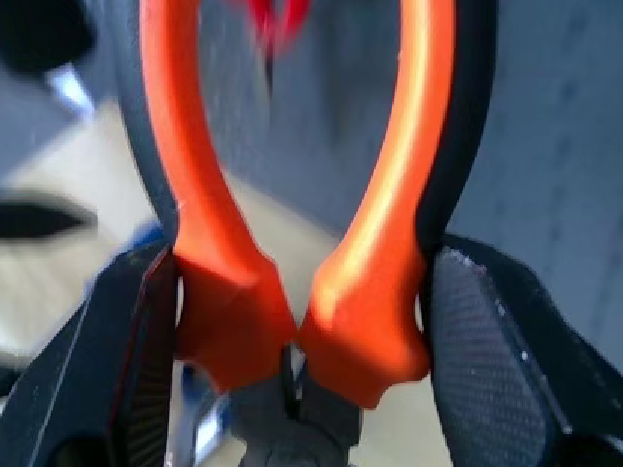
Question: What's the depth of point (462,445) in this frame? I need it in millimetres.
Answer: 82

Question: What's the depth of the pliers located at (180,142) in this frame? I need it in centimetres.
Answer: 8.5

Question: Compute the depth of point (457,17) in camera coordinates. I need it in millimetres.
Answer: 83

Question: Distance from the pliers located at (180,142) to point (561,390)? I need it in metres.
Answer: 0.057

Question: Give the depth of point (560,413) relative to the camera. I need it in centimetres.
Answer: 6.3

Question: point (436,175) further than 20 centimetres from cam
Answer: No

